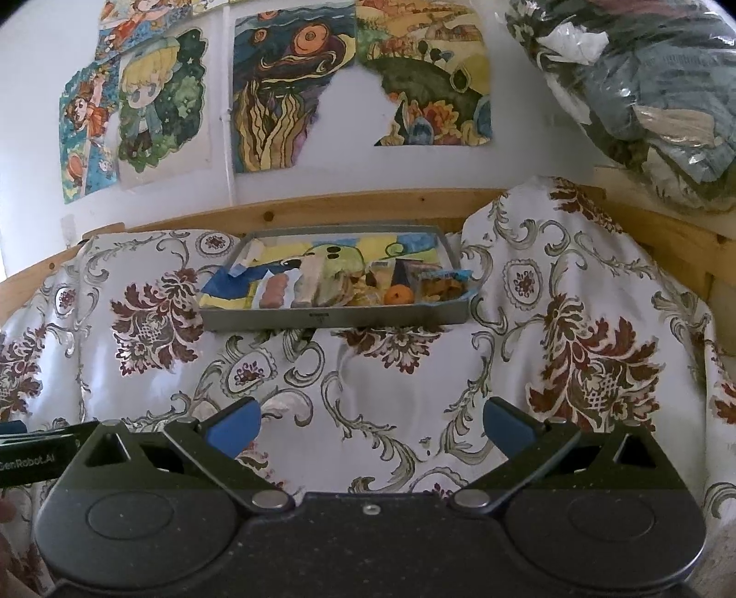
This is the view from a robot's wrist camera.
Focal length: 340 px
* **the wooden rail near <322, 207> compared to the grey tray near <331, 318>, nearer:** grey tray
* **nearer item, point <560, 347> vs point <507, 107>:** point <560, 347>
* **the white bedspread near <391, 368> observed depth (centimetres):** 37.3
